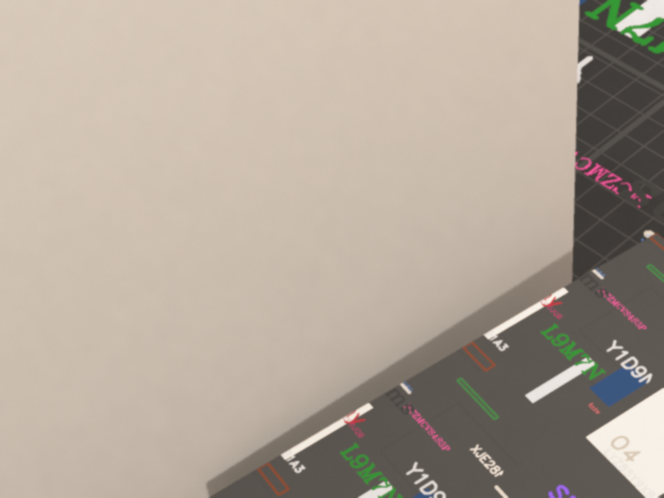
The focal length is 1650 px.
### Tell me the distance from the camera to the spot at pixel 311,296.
479 mm

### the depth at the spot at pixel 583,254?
624 mm

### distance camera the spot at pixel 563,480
477 mm

